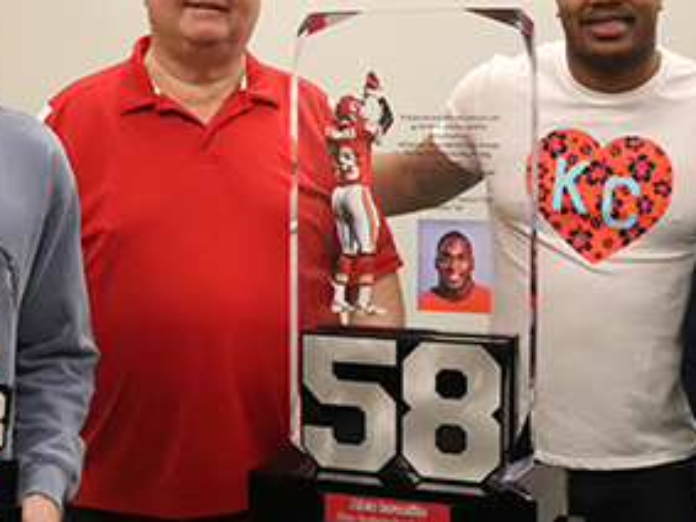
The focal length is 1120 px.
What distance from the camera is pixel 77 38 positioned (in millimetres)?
3946

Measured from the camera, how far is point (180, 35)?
1.90 m

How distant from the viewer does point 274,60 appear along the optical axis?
12.3ft

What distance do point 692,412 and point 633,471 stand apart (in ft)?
0.48

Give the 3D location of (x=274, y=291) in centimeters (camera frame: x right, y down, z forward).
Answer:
(-12, 5, 186)

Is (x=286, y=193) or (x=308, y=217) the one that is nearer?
(x=308, y=217)

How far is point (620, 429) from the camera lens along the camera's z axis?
197 cm

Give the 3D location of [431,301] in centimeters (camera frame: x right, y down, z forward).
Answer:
(10, 5, 139)

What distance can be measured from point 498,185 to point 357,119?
194 mm

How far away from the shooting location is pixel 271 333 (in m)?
1.85

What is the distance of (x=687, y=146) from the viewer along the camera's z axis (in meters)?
1.97

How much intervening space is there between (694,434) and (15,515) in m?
1.25

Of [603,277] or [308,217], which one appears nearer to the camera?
[308,217]

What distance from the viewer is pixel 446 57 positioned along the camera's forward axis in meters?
1.37

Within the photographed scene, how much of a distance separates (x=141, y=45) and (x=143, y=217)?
1.19 ft

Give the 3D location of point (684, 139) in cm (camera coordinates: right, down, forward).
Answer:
(59, -22, 197)

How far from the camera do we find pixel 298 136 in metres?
1.43

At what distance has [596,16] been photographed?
75.9 inches

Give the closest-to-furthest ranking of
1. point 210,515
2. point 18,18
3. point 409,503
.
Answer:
point 409,503, point 210,515, point 18,18

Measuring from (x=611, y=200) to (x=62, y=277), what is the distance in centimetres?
97

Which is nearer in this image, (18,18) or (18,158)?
(18,158)

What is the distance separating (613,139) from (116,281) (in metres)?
0.89

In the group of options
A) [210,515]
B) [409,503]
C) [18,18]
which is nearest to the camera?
[409,503]
